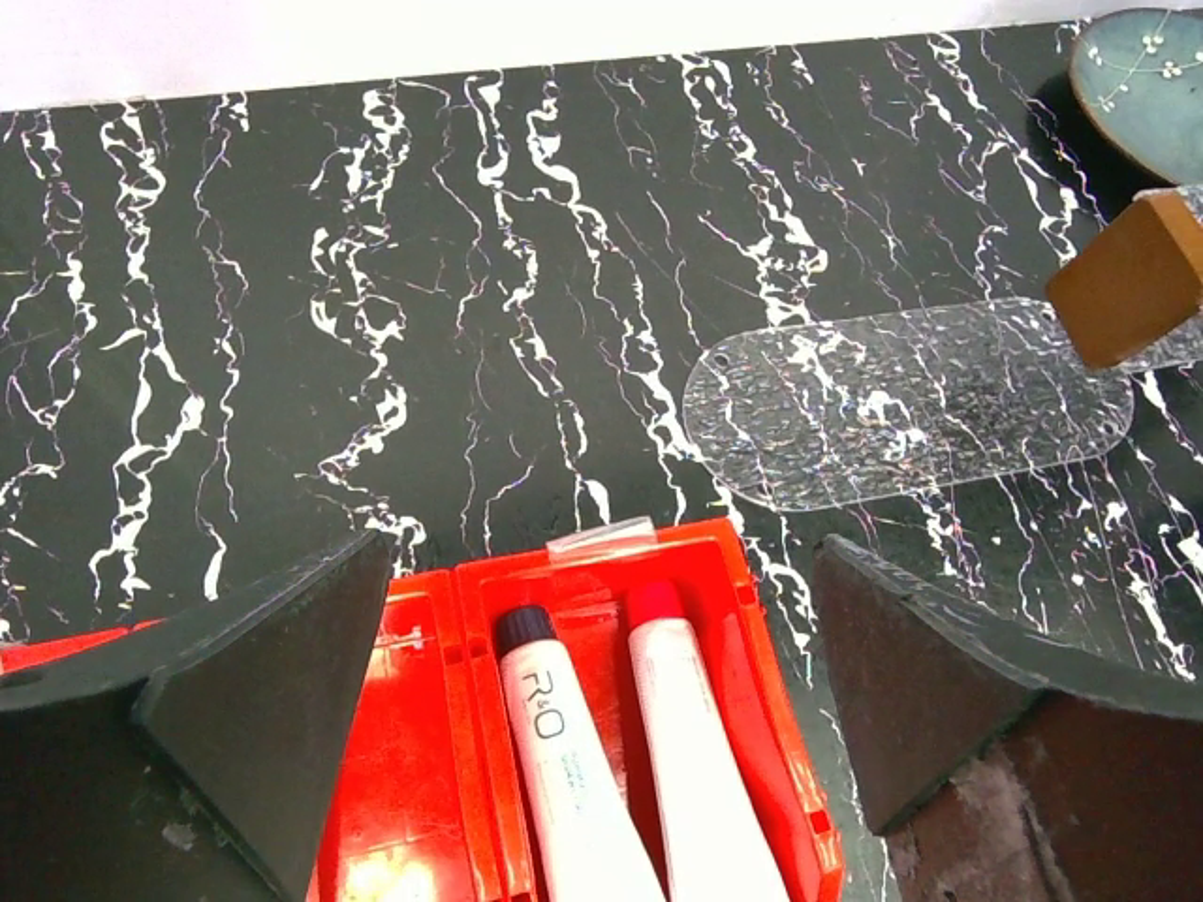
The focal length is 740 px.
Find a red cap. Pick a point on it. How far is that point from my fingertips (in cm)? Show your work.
Where the fingertips would meet: pixel (594, 553), depth ≈ 14.9 cm
Red cap: pixel (653, 600), depth ≈ 34.2 cm
Forward = object depth - fingertip depth = 34.2 - 14.9 = 19.3 cm
Right of the fingertips ≈ 2.5 cm
Down from the fingertips ≈ 4.7 cm
Total distance = √(forward² + right² + down²) = √(19.3² + 2.5² + 4.7²) = 20.0 cm
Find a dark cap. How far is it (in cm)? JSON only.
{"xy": [523, 624], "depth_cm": 33.5}
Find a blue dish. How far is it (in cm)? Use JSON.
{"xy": [1138, 57], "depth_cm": 59.4}
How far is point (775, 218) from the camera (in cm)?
49.5
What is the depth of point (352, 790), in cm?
32.5
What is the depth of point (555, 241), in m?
0.468
